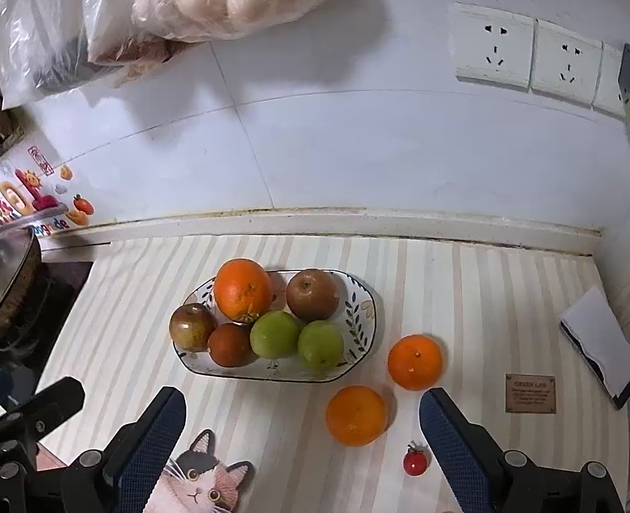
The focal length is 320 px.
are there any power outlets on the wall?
yes, there are white outlets at the upper right.

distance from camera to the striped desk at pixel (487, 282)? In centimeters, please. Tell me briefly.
The estimated depth of the striped desk at pixel (487, 282) from the camera is 41.3 cm.

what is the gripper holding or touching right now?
nothing, it looks empty

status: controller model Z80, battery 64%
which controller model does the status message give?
Z80

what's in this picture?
a kitchen counter with a striped covering, a patterned plate of fruit, some loose fruit beside it, and two black gripper fingers reaching in from the bottom.

